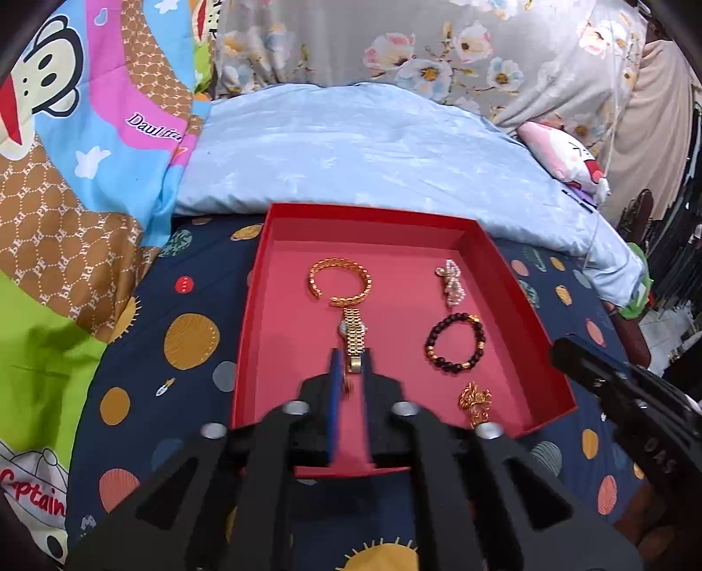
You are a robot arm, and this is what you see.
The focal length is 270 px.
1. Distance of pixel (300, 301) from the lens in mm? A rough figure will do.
238
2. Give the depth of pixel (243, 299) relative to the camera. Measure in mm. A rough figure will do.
230
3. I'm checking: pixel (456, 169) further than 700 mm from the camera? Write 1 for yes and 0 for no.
0
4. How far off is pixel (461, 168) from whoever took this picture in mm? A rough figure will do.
467
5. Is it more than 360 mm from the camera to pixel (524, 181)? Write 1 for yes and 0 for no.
1
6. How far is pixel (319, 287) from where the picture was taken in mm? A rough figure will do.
251
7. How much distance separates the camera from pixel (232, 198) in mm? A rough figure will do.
286
